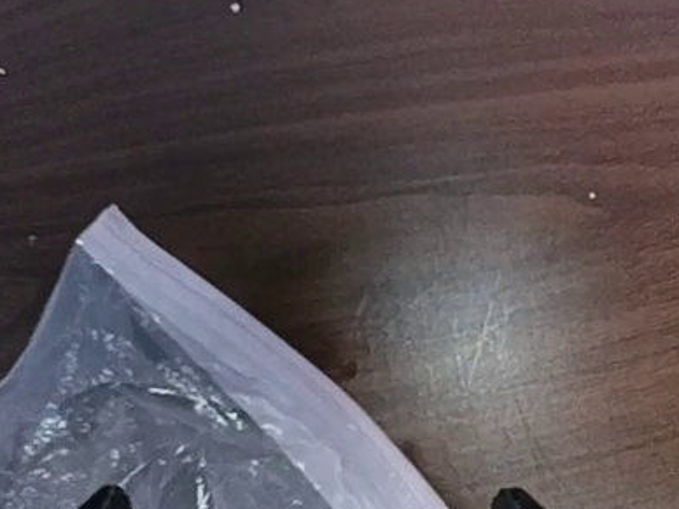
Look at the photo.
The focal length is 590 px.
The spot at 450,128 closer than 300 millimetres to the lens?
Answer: Yes
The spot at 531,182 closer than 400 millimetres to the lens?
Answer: Yes
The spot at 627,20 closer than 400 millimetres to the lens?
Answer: Yes
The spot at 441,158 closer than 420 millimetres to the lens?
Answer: Yes
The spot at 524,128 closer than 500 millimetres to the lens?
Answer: Yes
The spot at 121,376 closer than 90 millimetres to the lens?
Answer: No
